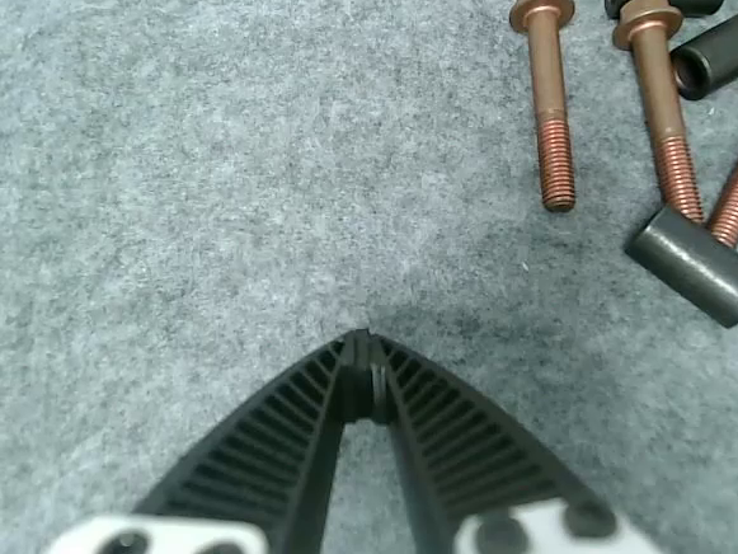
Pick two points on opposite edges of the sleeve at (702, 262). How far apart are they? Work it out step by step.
Physical size ≈ 1.7 cm
Endpoints: (679, 293), (718, 241)
Size in pixels = √((718 − 679)² + (293 − 241)²) = 65 px
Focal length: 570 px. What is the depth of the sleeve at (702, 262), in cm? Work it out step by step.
Distance = focal length × physical size / size in pixels = 570 × 1.7 / 65 = 14.9 cm
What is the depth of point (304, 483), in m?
0.083
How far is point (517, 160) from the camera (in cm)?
18.0
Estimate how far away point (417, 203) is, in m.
0.176
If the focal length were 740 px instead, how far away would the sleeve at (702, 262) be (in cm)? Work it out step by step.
Distance = focal length × physical size / size in pixels = 740 × 1.7 / 65 = 19.4 cm
